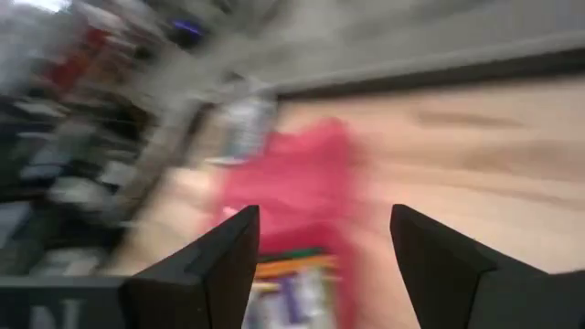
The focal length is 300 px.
1. From the fingertips, how far forward (along the gripper axis) is the case seen at (292, 183) (cm)? Reply in plain English.
Estimated 25.7 cm.
2. What's the sideways correction so the jaws line up with the case seen at (292, 183) (cm)? Reply in plain English.
1.0 cm left, approximately.
